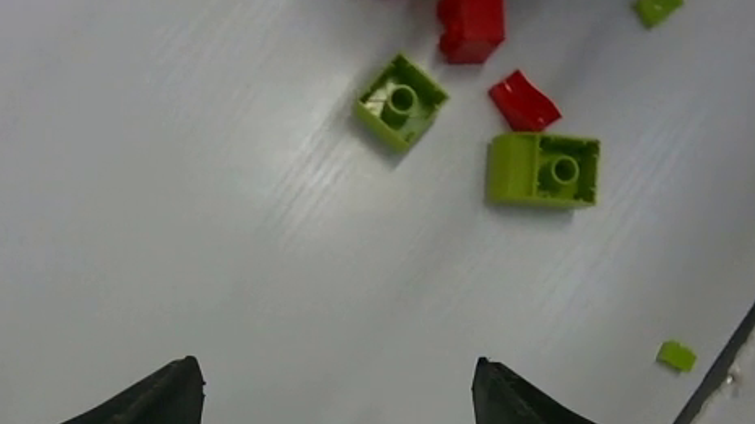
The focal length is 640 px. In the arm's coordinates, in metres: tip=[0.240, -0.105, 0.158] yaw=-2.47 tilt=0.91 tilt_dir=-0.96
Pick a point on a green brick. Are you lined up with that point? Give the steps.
Green brick: pixel (398, 106)
Spot straight below the gripper: (324, 348)
Gap right in the picture ≈ 0.036 m
Gap up in the picture ≈ 0.112 m
Picture right, in the arm's axes = (cos(yaw), sin(yaw)) = (cos(-2.47), sin(-2.47)) = (-0.783, -0.622)
Picture up, in the arm's axes = (-sin(yaw), cos(yaw)) = (0.622, -0.783)
Move = gap right · picture right + gap up · picture up = 0.036 · (-0.783, -0.622) + 0.112 · (0.622, -0.783) = (0.041, -0.110) m
Goal = tip + move = (0.240, -0.105) + (0.041, -0.110) = (0.281, -0.215) m
Distance to move = √(0.041² + (-0.110)²) = 0.117 m
Lined up (within 0.02 m)? 0.117 ≥ 0.02, so no
